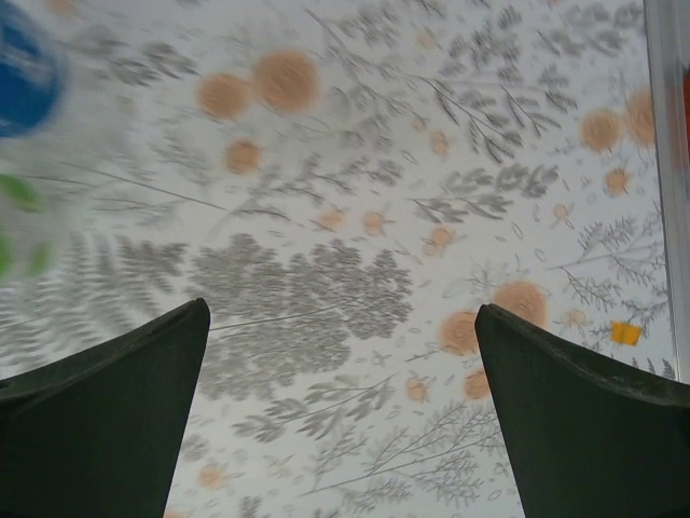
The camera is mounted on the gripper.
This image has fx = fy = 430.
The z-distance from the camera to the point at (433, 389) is 29.0 cm.
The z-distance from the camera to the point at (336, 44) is 26.9 cm.
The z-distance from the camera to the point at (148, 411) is 10.4 cm.
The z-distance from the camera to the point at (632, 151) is 30.3 cm.
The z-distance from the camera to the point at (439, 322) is 28.8 cm.
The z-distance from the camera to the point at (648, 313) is 31.1 cm.
